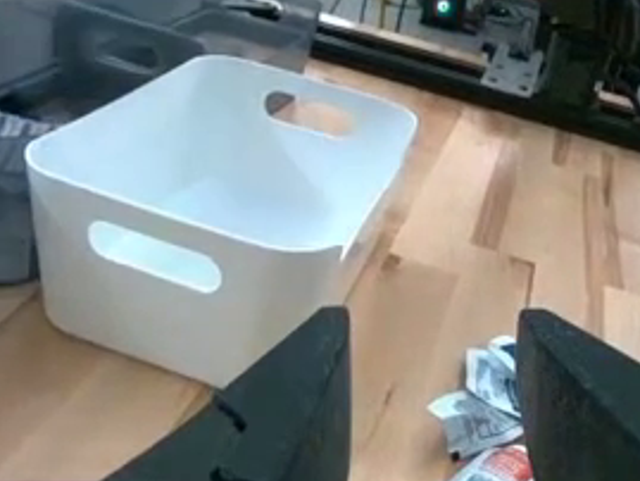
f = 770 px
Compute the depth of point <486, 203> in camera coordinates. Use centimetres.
Around 54.0 centimetres.

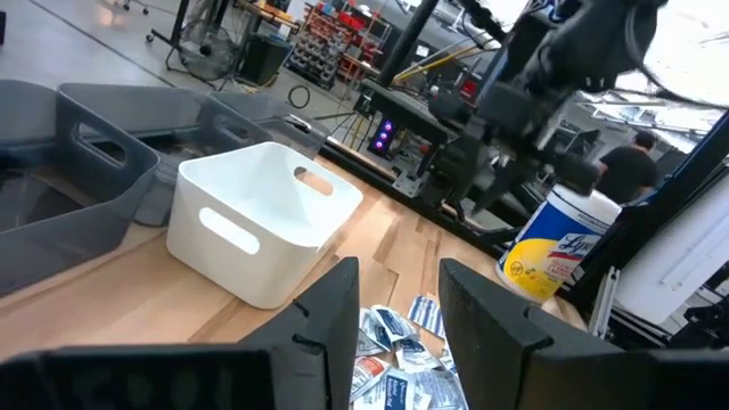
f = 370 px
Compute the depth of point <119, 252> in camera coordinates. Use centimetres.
Around 30.2 centimetres.

